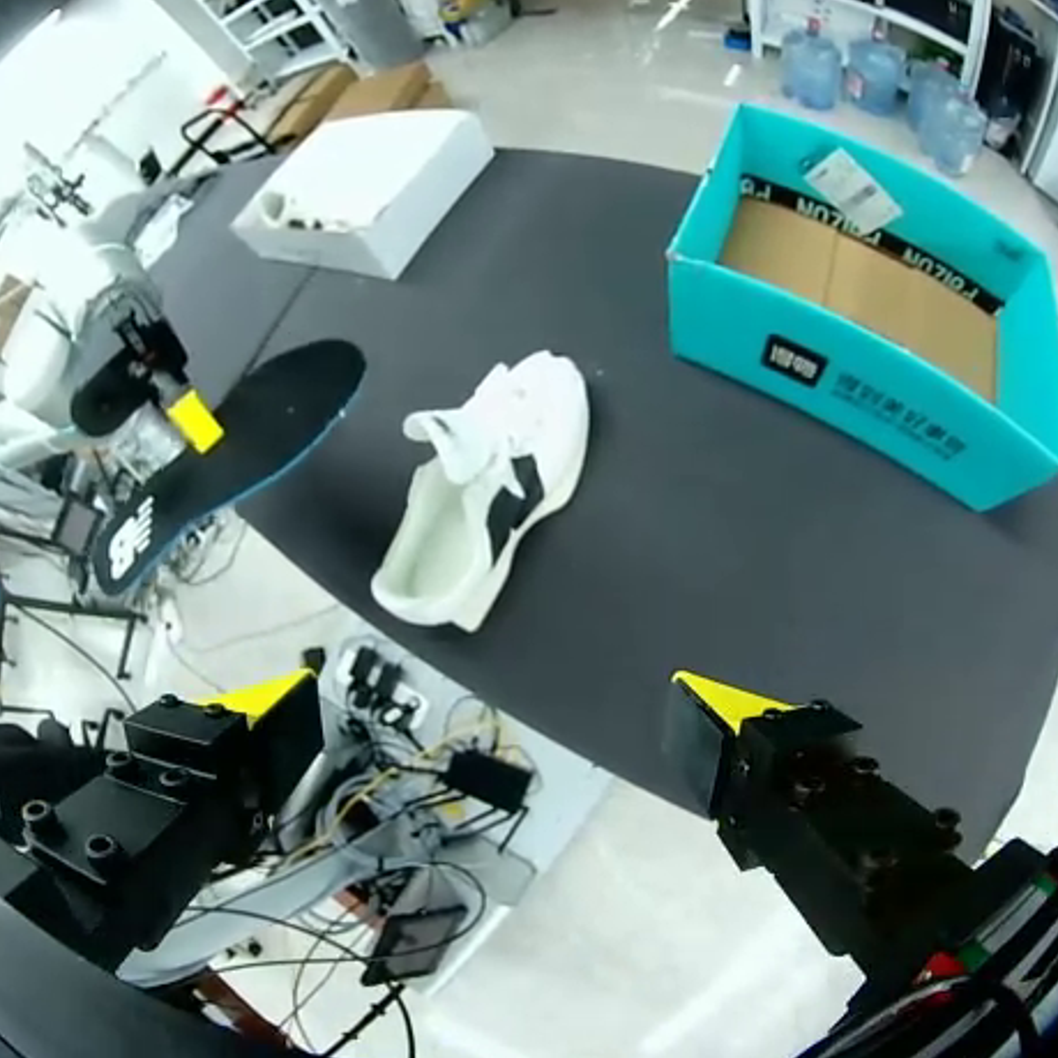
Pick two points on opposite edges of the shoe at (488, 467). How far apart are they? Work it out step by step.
Real span ≈ 24.2 cm
Opposite edges: (456, 625), (509, 370)
Span in the image = sqrt((509 - 456)^2 + (625 - 370)^2) = 260 px
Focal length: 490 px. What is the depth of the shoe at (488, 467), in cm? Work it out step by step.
Distance = focal length * real span / span in the image = 490 * 24.2 / 260 = 45.6 cm
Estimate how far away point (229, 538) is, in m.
1.631
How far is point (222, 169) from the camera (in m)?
1.029
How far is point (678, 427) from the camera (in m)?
0.457
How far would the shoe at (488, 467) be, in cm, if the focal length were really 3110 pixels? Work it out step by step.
Distance = focal length * real span / span in the image = 3110 * 24.2 / 260 = 289.5 cm
